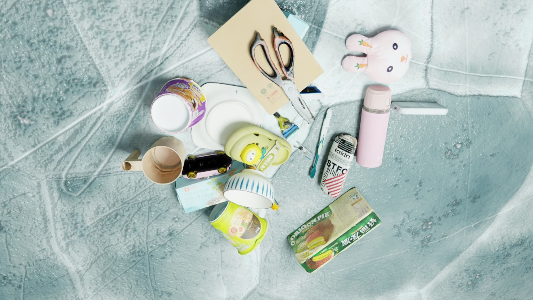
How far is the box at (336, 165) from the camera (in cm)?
98.3
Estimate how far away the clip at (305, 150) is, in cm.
95.7
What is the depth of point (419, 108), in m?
0.944
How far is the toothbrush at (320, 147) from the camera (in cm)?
96.4
